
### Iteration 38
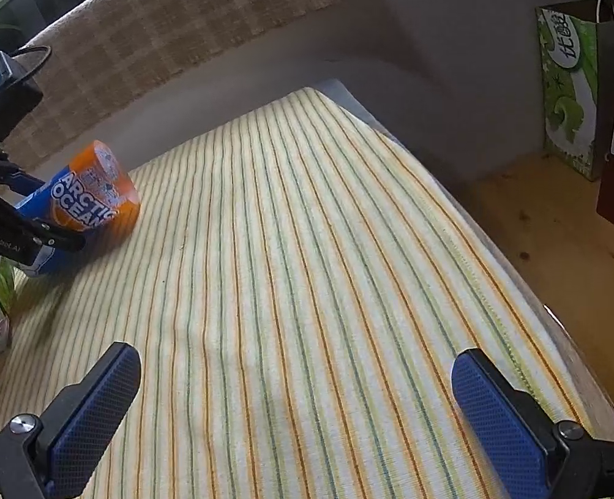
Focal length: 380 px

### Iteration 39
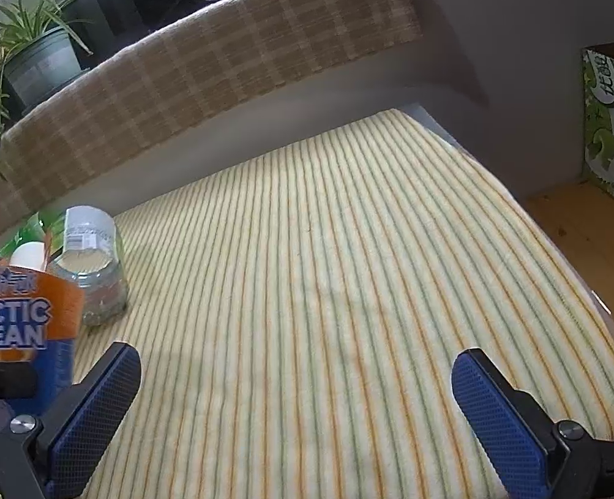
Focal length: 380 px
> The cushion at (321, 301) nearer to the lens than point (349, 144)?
yes
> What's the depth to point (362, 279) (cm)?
It's roughly 24.1 cm from the lens.
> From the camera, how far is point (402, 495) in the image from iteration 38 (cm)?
The depth is 9.8 cm.
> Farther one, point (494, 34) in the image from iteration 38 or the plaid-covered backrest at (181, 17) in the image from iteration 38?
It's point (494, 34) in the image from iteration 38.
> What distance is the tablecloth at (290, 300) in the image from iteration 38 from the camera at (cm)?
It's 17.3 cm away.
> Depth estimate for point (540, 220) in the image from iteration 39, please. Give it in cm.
Its depth is about 54.5 cm.
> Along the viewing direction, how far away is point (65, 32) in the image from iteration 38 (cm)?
28.6 cm.
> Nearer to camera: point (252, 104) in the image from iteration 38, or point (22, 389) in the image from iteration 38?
Going with point (22, 389) in the image from iteration 38.
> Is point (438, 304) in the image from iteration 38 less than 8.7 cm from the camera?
no
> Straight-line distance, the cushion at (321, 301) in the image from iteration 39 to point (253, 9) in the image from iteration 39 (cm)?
They're about 34.2 cm apart.
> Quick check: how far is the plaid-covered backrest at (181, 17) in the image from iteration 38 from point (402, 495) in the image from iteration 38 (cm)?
The distance is about 41.2 cm.
